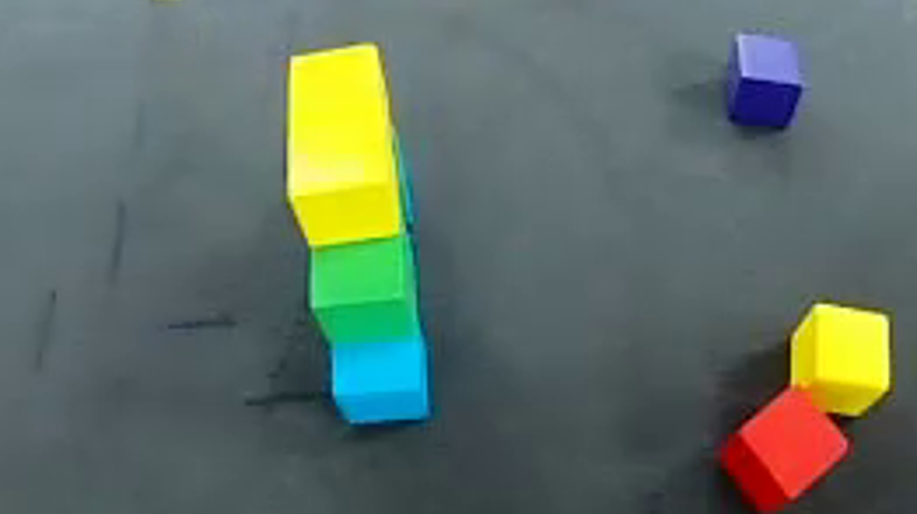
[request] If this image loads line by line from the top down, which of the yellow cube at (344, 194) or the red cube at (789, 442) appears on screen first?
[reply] The yellow cube
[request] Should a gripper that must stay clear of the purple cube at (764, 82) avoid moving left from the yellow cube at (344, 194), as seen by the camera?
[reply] No
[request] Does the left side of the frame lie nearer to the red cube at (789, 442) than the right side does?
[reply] No
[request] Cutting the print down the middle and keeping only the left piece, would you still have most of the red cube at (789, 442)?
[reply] No
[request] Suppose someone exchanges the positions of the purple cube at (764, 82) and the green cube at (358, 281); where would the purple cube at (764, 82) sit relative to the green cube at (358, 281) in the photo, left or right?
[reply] Left
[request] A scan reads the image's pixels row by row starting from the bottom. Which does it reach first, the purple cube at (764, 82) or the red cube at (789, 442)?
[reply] The red cube
